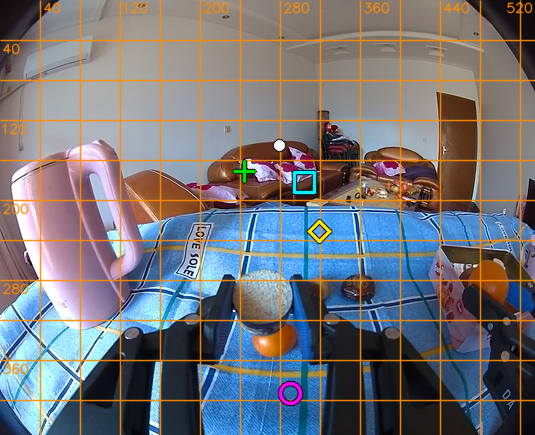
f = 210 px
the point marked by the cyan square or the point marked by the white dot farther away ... The point marked by the white dot.
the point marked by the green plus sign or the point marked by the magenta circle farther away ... The point marked by the green plus sign.
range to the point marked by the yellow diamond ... 0.28 metres.
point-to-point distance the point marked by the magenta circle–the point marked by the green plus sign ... 2.29 metres.
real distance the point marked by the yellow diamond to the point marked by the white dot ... 2.89 metres.
